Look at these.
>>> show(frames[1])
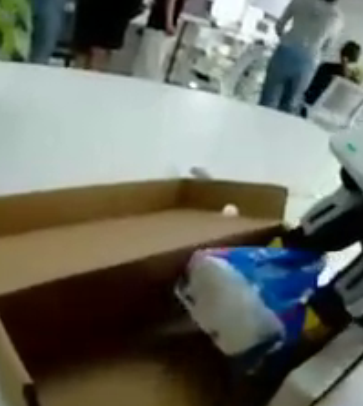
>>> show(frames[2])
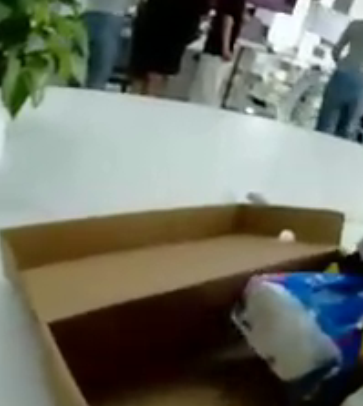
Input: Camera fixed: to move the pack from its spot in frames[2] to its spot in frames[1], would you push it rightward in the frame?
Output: No.
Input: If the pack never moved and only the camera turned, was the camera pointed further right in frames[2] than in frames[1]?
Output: No.
